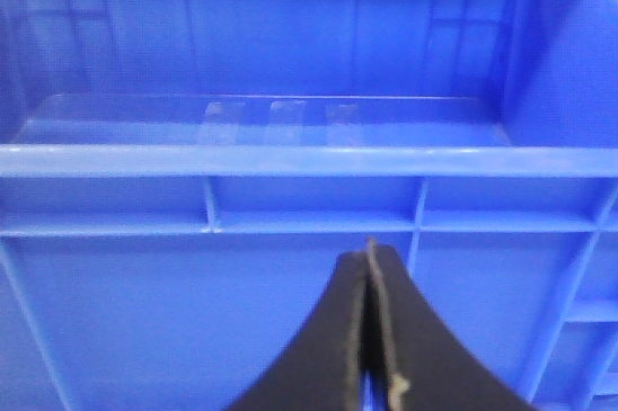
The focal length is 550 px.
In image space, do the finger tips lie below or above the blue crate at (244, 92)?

Below.

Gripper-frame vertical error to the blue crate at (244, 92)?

6 centimetres down.

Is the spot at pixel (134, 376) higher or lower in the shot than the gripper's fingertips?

Lower.

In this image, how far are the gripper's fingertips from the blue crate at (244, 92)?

About 39 centimetres.

